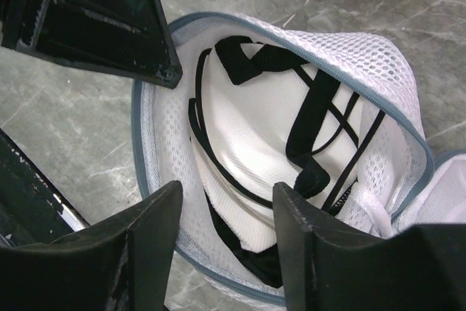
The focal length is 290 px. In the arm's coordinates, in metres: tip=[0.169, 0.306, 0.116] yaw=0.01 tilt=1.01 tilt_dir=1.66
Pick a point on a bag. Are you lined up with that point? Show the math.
Bag: pixel (388, 187)
Where the gripper would land if lowered straight down: (237, 188)
Error right in the image ≈ 0.092 m
Error up in the image ≈ 0.001 m
Image right, in the arm's axes = (cos(yaw), sin(yaw)) = (cos(0.01), sin(0.01)) = (1.000, 0.010)
Image up, in the arm's axes = (-sin(yaw), cos(yaw)) = (-0.010, 1.000)
Move = error right × image right + error up × image up = 0.092 × (1.000, 0.010) + 0.001 × (-0.010, 1.000) = (0.092, 0.002) m
New position = tip + move = (0.169, 0.306) + (0.092, 0.002) = (0.261, 0.308) m
Length of the move = √(0.092² + 0.002²) = 0.092 m
Lined up (within 0.02 m)? 0.092 ≥ 0.02, so no
